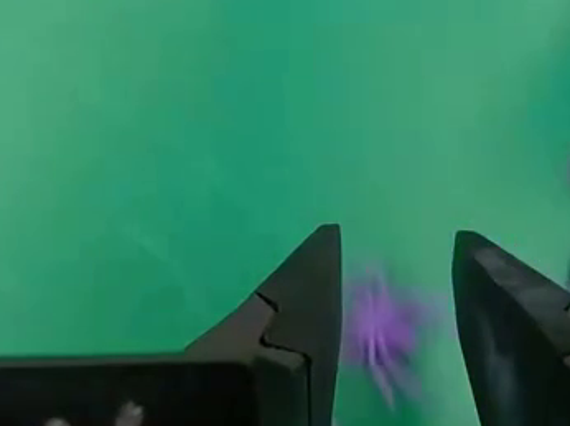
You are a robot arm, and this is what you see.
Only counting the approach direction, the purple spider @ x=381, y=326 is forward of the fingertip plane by two centimetres.
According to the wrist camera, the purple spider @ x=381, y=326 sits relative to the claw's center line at three centimetres down.
